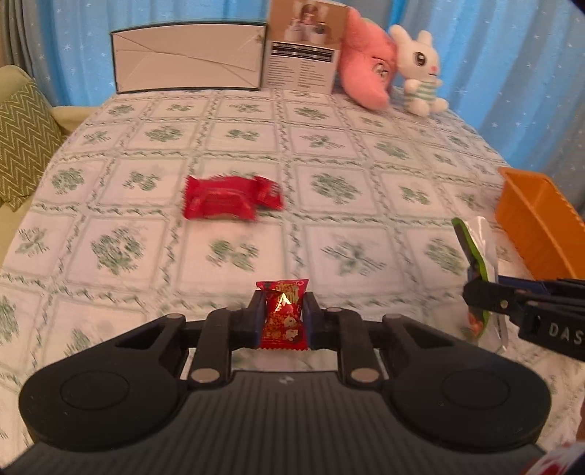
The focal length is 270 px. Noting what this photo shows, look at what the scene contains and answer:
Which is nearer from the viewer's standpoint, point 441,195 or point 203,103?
point 441,195

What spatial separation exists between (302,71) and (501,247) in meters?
0.429

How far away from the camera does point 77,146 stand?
0.276 meters

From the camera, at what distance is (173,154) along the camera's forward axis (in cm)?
28.4

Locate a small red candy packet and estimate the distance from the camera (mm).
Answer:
(282, 314), 134 mm

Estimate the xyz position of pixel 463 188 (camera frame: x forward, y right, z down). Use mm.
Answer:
(330, 258, -62)

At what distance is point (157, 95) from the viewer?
0.392 m

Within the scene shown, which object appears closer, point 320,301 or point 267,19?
point 320,301

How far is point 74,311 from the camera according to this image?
154 millimetres

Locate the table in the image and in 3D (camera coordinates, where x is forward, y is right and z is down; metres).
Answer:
(234, 139), at (0.317, -0.062, -0.112)

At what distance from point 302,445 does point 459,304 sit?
0.229 meters

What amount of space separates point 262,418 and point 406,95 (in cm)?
57.8

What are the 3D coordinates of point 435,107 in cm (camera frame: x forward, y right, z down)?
(47.4, 31.9, -26.4)

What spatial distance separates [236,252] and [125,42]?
0.426m

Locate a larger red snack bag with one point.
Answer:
(229, 197)

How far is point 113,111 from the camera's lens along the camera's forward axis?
0.345 metres

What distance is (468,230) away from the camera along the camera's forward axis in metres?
0.157

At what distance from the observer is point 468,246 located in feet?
0.504

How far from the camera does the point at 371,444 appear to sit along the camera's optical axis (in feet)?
0.125

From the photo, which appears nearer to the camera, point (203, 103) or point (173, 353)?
point (173, 353)
